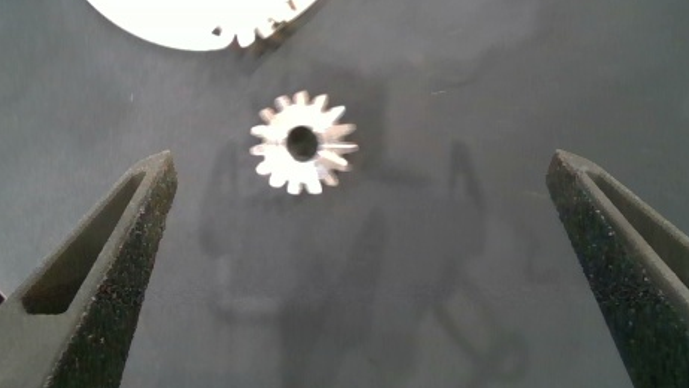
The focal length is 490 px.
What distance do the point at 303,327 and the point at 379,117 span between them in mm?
109

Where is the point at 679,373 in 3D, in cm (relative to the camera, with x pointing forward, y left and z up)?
(8.1, -5.4, -2.9)

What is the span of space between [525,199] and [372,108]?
3.23 inches

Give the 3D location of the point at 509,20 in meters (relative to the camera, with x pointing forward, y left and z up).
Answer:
(0.211, -0.070, 0.075)

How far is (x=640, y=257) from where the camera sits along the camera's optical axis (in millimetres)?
91

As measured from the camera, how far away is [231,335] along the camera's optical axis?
240mm

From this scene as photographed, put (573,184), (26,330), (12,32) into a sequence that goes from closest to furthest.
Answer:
(26,330)
(573,184)
(12,32)

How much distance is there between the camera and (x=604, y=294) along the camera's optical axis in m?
0.103

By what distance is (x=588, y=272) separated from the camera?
11.0 centimetres

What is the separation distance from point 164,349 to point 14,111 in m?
0.137

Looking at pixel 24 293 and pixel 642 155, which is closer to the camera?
pixel 24 293

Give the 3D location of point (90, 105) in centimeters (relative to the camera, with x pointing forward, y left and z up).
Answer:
(21.8, 11.9, 4.1)

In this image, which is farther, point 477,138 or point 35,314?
point 477,138

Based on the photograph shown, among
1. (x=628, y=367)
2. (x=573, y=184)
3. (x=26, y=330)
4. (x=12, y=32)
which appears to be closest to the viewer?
(x=26, y=330)

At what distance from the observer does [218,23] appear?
178 millimetres

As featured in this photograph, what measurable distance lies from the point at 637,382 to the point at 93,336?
0.098m

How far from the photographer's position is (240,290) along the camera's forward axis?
23.5 centimetres

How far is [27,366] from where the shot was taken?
0.216 feet

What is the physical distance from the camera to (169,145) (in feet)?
0.726

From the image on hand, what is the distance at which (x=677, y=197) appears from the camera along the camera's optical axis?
0.744 feet

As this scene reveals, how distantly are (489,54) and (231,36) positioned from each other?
11.1 cm

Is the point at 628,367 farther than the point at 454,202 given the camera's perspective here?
No

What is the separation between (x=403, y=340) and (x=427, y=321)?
0.050 ft
